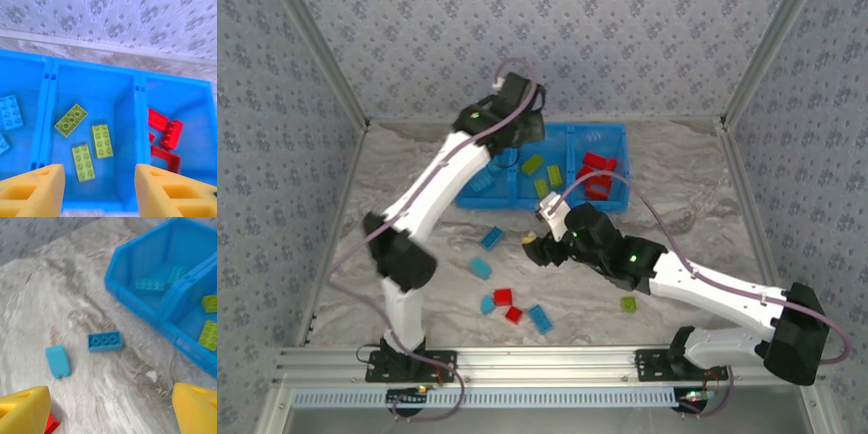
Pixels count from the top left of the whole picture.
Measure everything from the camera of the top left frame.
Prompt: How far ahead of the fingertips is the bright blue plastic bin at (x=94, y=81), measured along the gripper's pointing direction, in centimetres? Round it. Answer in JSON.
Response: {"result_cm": 27}

